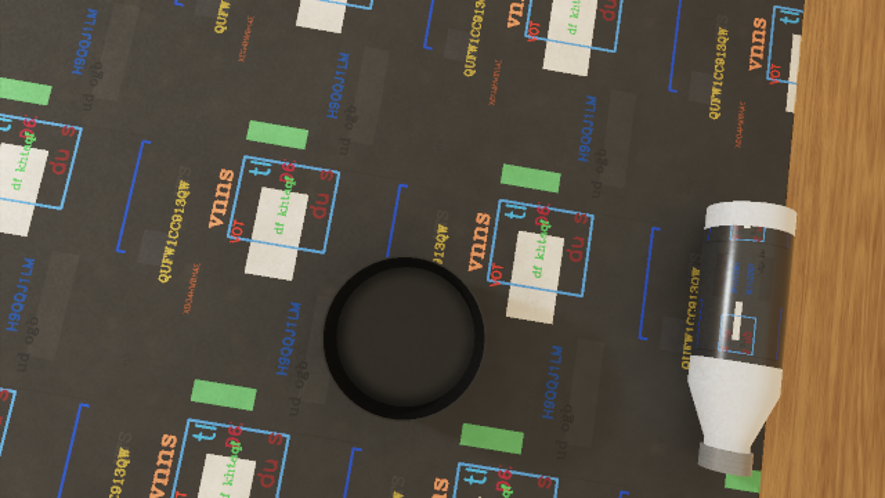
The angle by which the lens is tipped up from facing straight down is 8 degrees.
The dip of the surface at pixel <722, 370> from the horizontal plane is 42 degrees.
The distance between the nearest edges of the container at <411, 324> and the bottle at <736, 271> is 13.3 cm.
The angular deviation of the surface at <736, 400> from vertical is 60 degrees.
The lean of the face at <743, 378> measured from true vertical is 74 degrees.
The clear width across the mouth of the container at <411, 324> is 9.2 cm.
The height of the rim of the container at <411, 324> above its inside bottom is 4.8 cm.
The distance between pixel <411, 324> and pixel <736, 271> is 20.2 cm.
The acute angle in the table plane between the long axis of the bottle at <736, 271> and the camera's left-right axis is 81 degrees.
